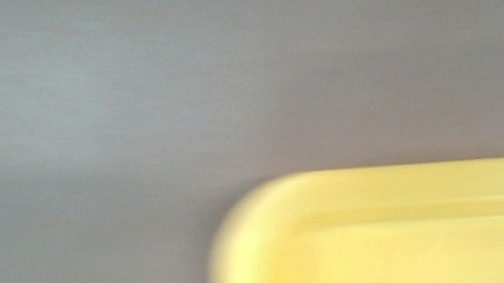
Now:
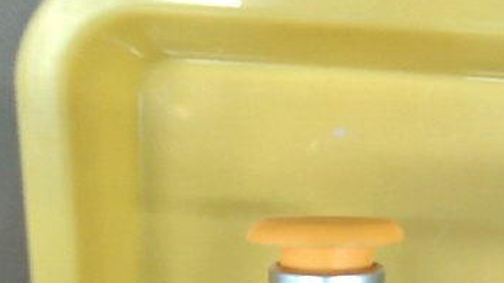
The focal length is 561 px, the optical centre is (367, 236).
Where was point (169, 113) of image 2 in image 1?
[314, 273]
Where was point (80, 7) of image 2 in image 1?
[259, 217]
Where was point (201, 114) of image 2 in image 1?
[340, 270]
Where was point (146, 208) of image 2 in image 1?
out of view
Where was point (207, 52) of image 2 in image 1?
[343, 223]
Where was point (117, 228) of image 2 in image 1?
out of view
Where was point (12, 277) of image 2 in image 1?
out of view
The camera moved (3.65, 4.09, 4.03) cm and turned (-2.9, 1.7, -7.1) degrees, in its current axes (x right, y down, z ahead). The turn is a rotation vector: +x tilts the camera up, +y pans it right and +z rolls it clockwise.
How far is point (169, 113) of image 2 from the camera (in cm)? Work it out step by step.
In image 1: (314, 273)
Lens distortion: small
With the camera's turn undone = (314, 273) rotated by (2.9, -1.7, 7.1) degrees = (295, 237)
Disparity in x = 295 - 169 = 126 px
Pixels from centre = 295 - 367 = -72 px
Depth = (focal length · move right - pixels from centre · move ahead) / disparity = (561 · 3.65 - (-72) · 4.03) / 126 = (2047.65 - (-290.16)) / 126 = 2337.81 / 126 = 18.6 cm
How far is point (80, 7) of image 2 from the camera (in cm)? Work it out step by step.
In image 1: (259, 217)
Lens distortion: small
With the camera's turn undone = (259, 217) rotated by (2.9, -1.7, 7.1) degrees = (246, 174)
Disparity in y = 174 - 7 = 167 px
Pixels from centre = 174 - 236 = -62 px
Depth = (focal length · move down - pixels from centre · move ahead) / disparity = (561 · 4.09 - (-62) · 4.03) / 167 = (2294.49 - (-249.86)) / 167 = 2544.35 / 167 = 15.2 cm
